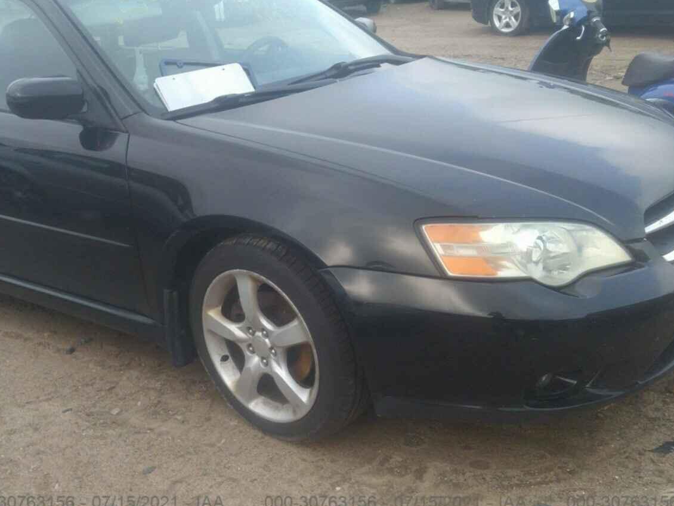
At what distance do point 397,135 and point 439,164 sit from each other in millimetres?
264

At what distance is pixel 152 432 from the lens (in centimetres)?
337

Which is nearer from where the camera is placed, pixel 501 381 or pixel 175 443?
pixel 501 381

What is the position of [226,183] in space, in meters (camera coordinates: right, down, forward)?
(-0.36, -0.23, 3.01)

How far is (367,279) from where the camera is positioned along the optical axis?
108 inches

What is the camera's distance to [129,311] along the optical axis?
3.50 meters

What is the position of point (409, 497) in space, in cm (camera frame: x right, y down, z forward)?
(22, 76, 291)

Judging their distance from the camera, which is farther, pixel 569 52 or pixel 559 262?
pixel 569 52

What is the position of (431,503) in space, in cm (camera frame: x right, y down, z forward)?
(29, 77, 288)

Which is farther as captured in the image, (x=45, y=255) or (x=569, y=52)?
(x=569, y=52)

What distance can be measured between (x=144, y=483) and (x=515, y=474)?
3.98 feet

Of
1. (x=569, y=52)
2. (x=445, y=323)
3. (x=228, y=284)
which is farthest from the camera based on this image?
(x=569, y=52)

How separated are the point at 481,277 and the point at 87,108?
5.32ft

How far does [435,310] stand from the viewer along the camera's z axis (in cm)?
267

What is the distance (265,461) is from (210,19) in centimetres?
184

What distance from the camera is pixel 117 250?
3381 millimetres

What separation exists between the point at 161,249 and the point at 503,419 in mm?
1283

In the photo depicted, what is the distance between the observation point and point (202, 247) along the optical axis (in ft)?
10.6

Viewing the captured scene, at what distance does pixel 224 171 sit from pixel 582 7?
3.21 metres

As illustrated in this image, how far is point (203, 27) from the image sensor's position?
380 cm

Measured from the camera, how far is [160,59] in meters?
3.57

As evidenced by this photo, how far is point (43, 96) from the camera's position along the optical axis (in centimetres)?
325

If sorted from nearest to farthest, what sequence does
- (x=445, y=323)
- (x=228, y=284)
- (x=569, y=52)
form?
(x=445, y=323) → (x=228, y=284) → (x=569, y=52)
